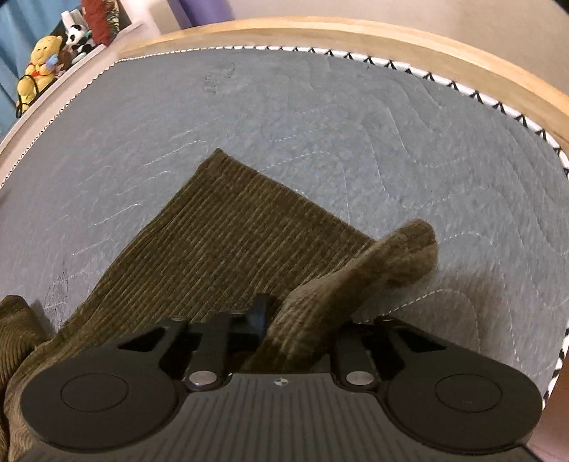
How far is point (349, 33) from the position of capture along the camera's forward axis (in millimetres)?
263

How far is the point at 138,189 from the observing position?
0.25m

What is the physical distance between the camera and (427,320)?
128mm

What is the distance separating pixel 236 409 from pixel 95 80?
132.8 centimetres

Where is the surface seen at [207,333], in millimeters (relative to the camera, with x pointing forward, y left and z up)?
(80, 25, -30)

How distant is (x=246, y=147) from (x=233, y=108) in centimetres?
8.2

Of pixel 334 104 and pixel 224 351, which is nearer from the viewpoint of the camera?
pixel 224 351

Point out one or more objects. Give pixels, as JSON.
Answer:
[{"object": "raised leg hem", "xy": [373, 269]}]

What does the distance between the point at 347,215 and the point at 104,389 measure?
163 millimetres

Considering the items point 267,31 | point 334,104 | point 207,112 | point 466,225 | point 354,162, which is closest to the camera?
point 466,225

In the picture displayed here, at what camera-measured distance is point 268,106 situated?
10.30 inches

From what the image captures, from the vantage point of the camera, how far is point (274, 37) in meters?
0.34

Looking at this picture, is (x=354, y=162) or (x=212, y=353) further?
(x=354, y=162)

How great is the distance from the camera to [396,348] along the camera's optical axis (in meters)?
0.07

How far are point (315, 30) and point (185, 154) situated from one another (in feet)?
0.84

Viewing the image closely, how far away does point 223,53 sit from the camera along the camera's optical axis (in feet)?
1.33

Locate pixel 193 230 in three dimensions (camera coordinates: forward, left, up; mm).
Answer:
(194, 69, 7)

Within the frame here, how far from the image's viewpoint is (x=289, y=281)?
15.7 cm
